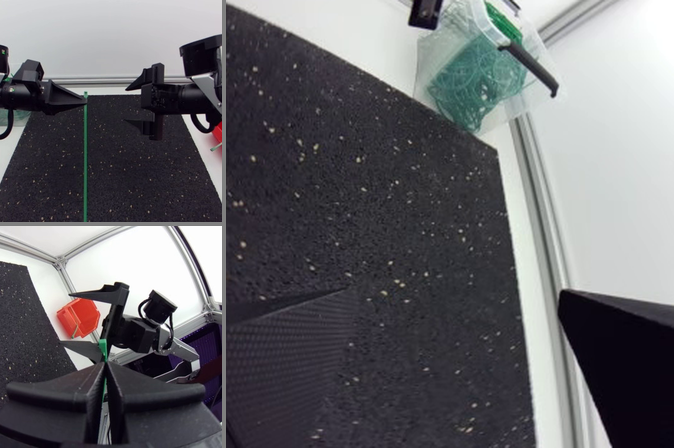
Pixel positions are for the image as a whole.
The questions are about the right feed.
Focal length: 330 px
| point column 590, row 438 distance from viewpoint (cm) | 37 |
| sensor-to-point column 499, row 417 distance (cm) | 32 |
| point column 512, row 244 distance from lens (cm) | 47 |
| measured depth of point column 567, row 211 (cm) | 57 |
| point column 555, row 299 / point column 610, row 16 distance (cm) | 65 |
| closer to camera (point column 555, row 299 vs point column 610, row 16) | point column 555, row 299 |
